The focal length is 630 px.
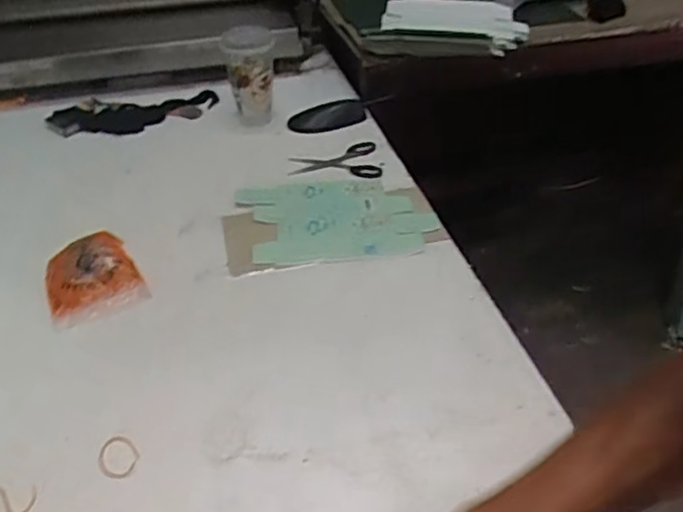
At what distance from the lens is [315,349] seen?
0.68 m

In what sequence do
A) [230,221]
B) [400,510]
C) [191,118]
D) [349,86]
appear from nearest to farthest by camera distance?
[400,510]
[230,221]
[191,118]
[349,86]

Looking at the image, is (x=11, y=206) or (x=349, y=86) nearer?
(x=11, y=206)

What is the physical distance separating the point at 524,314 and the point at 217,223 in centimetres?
110.5

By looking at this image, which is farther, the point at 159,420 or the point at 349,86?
the point at 349,86

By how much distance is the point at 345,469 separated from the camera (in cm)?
57.3

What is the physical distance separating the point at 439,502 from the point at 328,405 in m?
0.14

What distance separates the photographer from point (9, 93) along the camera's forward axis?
1216mm

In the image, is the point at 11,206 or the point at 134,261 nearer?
the point at 134,261

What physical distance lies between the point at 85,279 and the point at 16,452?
8.91 inches

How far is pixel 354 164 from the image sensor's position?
99.8 cm

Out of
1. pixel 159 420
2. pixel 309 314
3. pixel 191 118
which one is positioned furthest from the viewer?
pixel 191 118

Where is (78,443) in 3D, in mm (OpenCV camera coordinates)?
(-247, 176, 591)

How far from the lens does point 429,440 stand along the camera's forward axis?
59.6 cm

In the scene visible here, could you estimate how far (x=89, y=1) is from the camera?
4.823 ft

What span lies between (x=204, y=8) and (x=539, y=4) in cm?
75.9

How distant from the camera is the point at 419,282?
760 millimetres

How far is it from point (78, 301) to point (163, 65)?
2.386 feet

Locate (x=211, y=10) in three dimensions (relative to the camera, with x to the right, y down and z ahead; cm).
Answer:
(-30.8, -58.1, 149.3)

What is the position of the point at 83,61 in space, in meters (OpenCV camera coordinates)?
(-0.536, -0.404, 1.310)

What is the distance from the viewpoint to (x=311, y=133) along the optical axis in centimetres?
107.9

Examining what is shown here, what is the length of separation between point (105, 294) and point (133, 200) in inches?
9.20

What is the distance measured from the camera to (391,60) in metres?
1.15
